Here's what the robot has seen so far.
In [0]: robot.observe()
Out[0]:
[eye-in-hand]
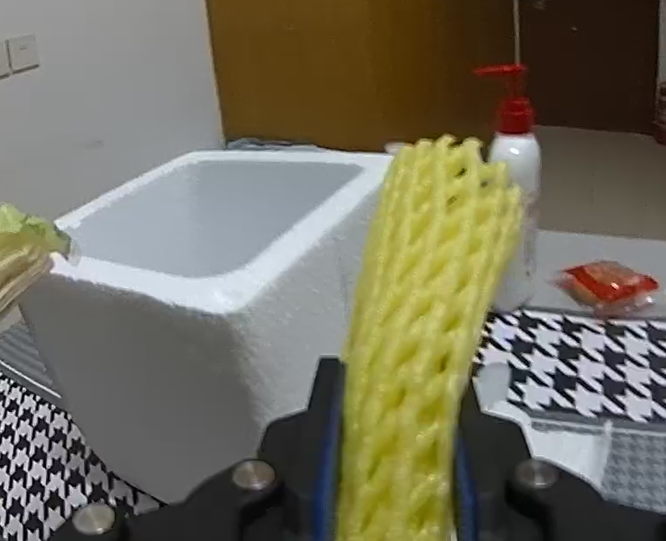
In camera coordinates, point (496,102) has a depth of 120 inches.
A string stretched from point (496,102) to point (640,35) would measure 49 inches.
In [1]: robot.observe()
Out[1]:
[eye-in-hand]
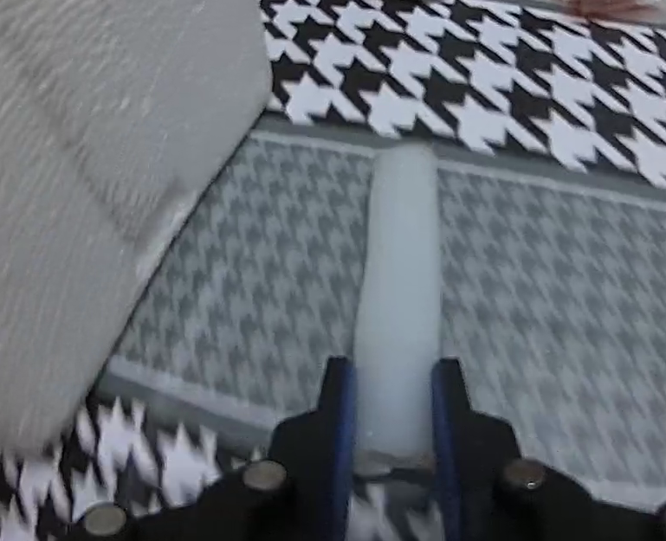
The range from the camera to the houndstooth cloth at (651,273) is 6 inches.
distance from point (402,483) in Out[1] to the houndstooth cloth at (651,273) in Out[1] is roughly 4 inches
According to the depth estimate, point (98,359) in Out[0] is 9 inches from the camera.
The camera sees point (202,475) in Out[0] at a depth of 10 inches.
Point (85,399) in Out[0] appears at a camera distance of 11 inches.
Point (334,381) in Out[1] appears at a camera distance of 5 inches.
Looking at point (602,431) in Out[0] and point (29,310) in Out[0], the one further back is point (602,431) in Out[0].
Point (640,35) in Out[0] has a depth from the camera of 116 inches.
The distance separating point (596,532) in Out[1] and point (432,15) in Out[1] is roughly 10 inches.
